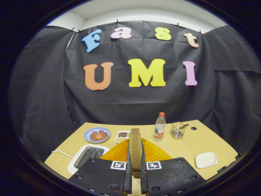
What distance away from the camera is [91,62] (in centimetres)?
79.2

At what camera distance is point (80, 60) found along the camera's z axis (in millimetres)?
772

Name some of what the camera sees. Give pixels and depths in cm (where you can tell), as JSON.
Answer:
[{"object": "small white tray", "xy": [206, 160]}, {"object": "red cap", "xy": [162, 114], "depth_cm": 46.7}, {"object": "wooden table", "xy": [188, 145], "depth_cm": 38.6}, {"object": "white toaster", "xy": [85, 156], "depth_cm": 20.6}, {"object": "orange mat", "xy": [153, 153]}, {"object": "utensil", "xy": [184, 126], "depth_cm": 43.7}]

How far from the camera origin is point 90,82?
2.679 feet

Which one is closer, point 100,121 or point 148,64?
point 148,64

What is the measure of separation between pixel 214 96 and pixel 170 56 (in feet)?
2.56

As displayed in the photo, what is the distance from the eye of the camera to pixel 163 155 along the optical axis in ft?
0.25

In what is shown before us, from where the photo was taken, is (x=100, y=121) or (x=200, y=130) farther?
(x=100, y=121)

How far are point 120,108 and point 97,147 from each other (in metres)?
0.59

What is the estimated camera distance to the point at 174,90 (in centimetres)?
79.3

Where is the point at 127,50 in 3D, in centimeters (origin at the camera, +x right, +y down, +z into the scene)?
(-4.2, -54.8, 76.1)

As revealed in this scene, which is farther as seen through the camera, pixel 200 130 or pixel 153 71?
pixel 153 71

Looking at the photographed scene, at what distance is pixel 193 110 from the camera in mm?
814

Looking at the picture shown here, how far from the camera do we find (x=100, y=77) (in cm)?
81.6

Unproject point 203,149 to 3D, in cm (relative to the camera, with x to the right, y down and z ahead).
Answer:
(43.7, 36.6, 29.1)

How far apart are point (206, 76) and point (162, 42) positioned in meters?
0.68

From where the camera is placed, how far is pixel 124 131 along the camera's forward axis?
635mm

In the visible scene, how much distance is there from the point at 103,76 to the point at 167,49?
0.74 metres
